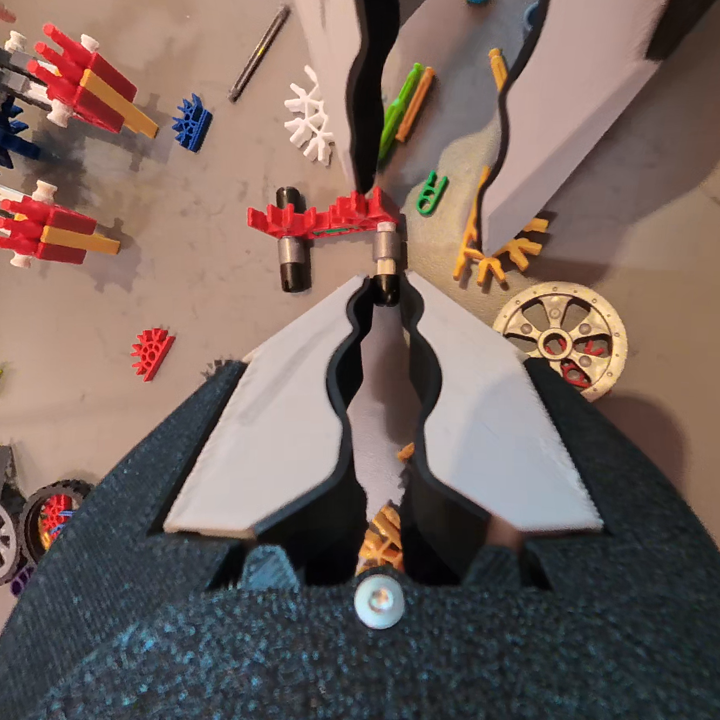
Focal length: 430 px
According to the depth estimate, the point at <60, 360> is 0.213 m from the camera.
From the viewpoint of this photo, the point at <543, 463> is 0.072 m away.
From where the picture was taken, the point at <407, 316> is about 0.124 m away.
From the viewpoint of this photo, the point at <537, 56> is 0.075 m away.
